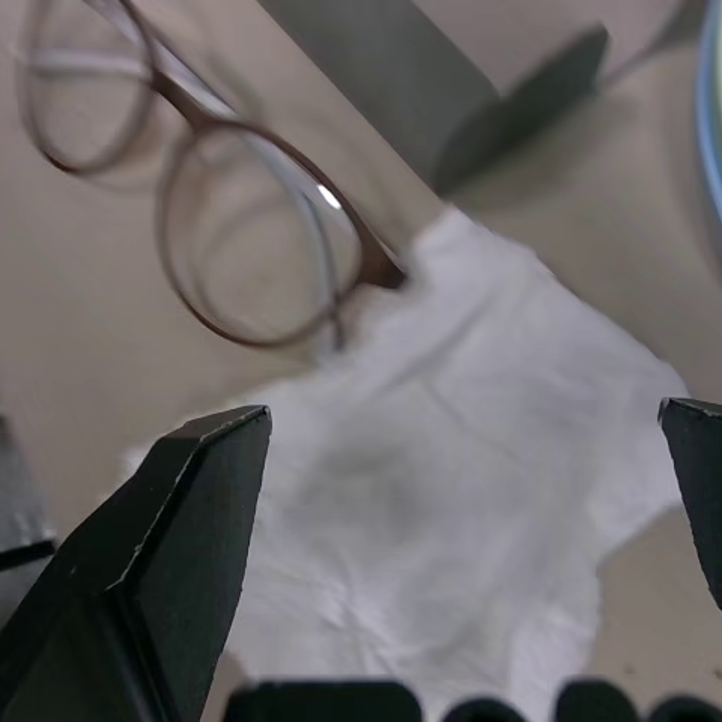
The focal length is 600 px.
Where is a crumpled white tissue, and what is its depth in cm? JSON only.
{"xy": [418, 497], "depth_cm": 13.0}
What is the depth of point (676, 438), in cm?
9.8
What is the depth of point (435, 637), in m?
0.125
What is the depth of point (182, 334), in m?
0.145
